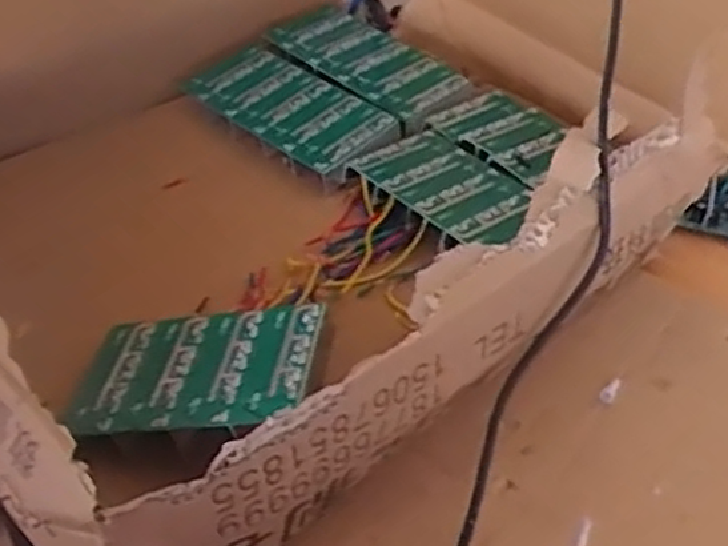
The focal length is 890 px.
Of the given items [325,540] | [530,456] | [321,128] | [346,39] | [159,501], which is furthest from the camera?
[346,39]

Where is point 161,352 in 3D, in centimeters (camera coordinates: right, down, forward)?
(-10.8, 4.2, 47.6)

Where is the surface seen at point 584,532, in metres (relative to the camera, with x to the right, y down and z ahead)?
(0.123, 0.144, 0.498)

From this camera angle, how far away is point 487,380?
55.5cm

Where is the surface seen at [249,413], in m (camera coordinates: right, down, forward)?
(-0.054, 0.067, 0.423)

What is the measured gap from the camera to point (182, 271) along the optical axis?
710mm

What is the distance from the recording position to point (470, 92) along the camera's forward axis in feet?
2.315

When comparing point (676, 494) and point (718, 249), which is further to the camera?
point (718, 249)

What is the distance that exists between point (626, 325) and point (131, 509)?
38.1 cm

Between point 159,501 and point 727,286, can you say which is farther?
point 727,286

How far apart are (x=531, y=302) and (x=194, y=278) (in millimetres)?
317

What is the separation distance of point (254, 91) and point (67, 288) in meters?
0.210

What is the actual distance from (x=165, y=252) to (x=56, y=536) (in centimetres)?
31.9

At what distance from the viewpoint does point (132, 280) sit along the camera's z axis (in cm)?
69.9

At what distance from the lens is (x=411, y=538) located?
485 millimetres

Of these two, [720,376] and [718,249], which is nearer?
[720,376]

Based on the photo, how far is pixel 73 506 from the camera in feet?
1.216

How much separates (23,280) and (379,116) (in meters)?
0.295

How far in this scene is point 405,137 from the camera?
0.665 m

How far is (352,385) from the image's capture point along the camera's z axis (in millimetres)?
414

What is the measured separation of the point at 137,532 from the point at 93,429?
7.4cm

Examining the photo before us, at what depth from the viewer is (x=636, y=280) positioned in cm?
65.0

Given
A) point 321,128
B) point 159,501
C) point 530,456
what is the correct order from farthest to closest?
1. point 321,128
2. point 530,456
3. point 159,501
